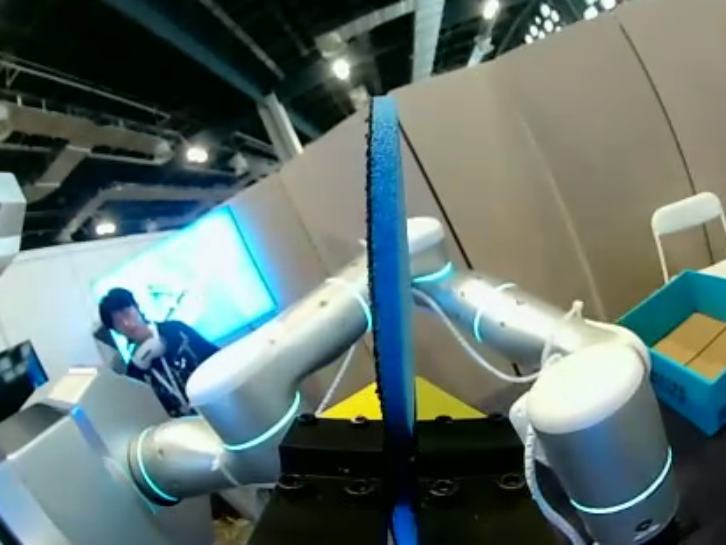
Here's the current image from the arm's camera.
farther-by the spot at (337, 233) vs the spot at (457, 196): 0.32m
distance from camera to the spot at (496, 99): 1.69m
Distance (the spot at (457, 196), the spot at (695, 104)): 1.49m
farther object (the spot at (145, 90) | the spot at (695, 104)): the spot at (145, 90)
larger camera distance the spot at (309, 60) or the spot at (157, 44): the spot at (309, 60)
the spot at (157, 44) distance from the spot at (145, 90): 0.88m
